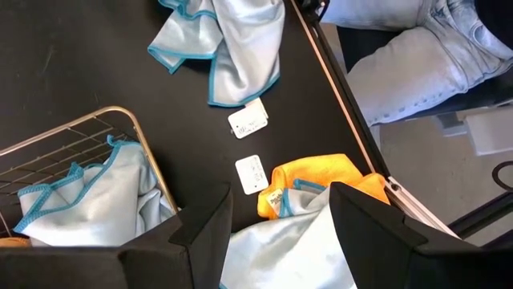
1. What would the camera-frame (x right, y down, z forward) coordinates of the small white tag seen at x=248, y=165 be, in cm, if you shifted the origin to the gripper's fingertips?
(-2.4, 0.8, 26.1)
